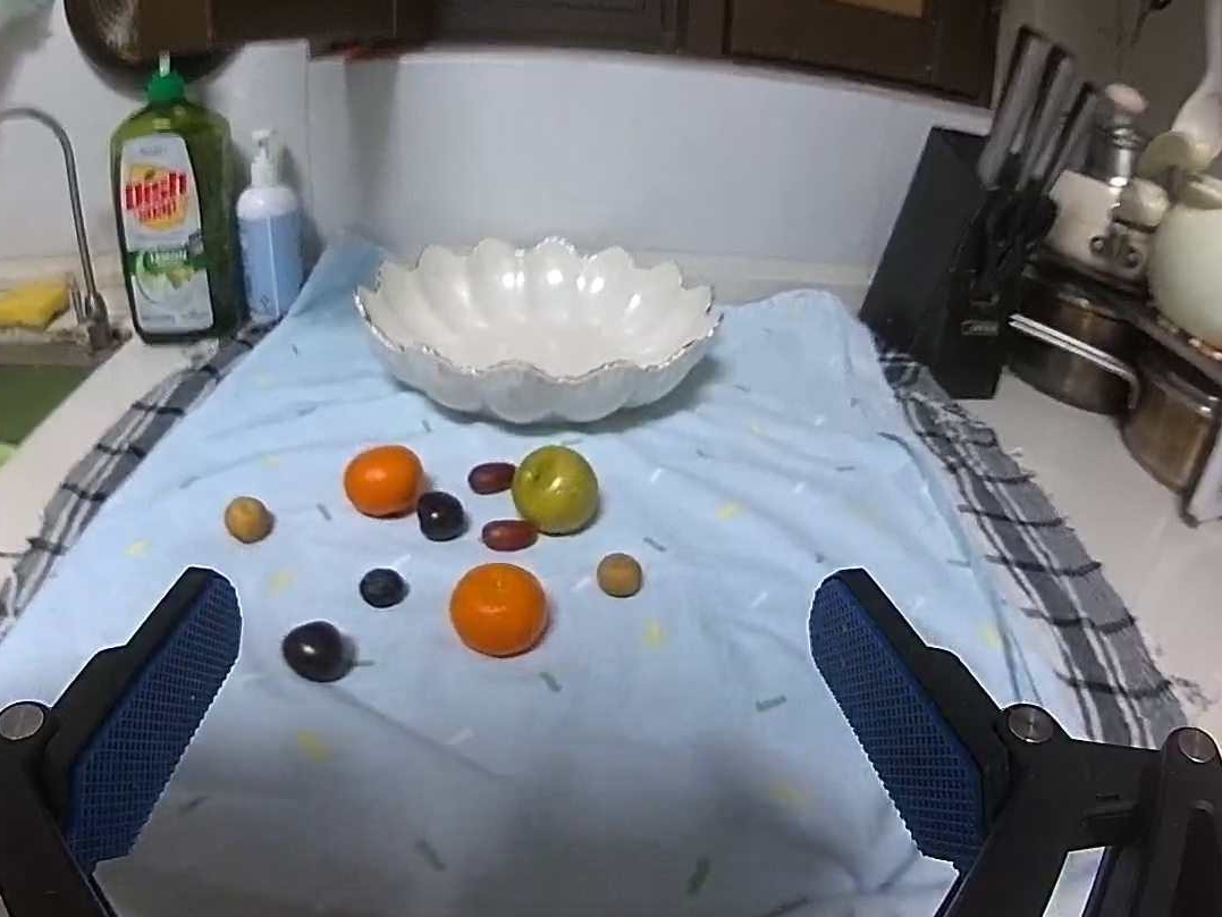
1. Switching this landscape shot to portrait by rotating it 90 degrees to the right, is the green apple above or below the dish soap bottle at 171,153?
Below.
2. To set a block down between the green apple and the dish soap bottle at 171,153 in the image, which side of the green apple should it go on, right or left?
Left.
